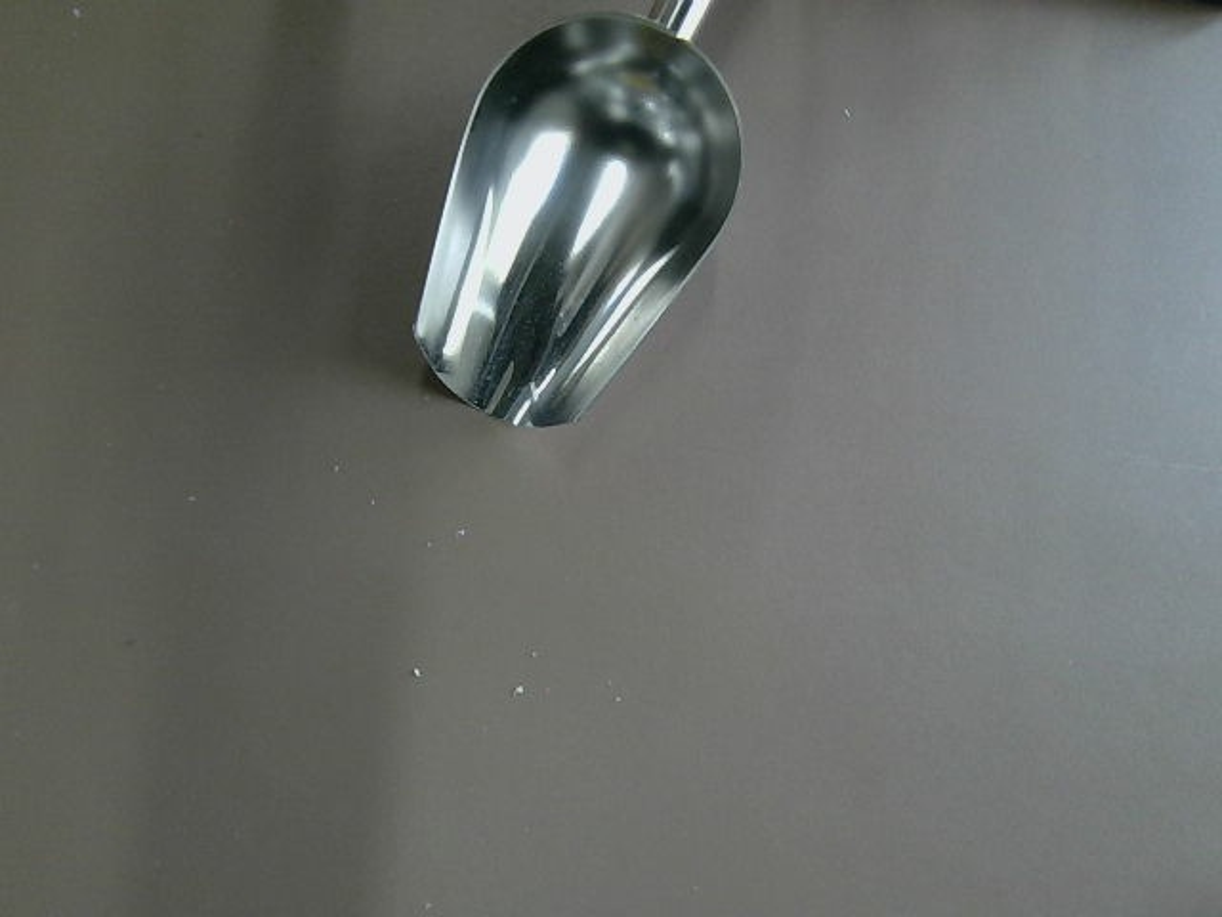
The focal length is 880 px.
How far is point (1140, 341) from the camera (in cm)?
37.0
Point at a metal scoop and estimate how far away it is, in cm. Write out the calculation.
Location: (596, 172)
Edge pixels: (458, 164), (712, 244)
Span in the image = √((712 − 458)² + (244 − 164)²) = 266 px
Real span ≈ 9.7 cm
Distance from the camera = focal length × real span / span in the image = 880 × 9.7 / 266 = 32.1 cm
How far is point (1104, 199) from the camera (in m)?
0.37
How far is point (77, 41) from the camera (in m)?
0.34
